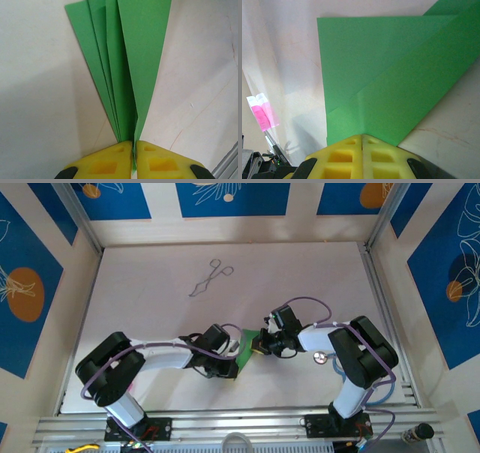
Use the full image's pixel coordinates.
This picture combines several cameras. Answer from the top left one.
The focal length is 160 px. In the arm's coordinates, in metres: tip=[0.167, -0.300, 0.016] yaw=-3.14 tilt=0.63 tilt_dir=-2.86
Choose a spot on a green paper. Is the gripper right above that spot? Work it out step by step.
Green paper: at (131, 51)
Going straight down, the gripper lands at: (131, 146)
Offset right in the image ≈ -0.005 m
Offset up in the image ≈ 0.055 m
Image right, in the arm's axes = (cos(yaw), sin(yaw)) = (cos(-3.14), sin(-3.14)) = (-1.000, -0.002)
Image up, in the arm's axes = (-sin(yaw), cos(yaw)) = (0.002, -1.000)
Move = offset right * image right + offset up * image up = -0.005 * (-1.000, -0.002) + 0.055 * (0.002, -1.000) = (0.005, -0.055) m
Goal = tip + move = (0.167, -0.300) + (0.005, -0.055) = (0.172, -0.355) m
Length of the move = sqrt(0.005^2 + (-0.055)^2) = 0.055 m
Lined up (within 0.02 m)? 0.055 >= 0.02, so no
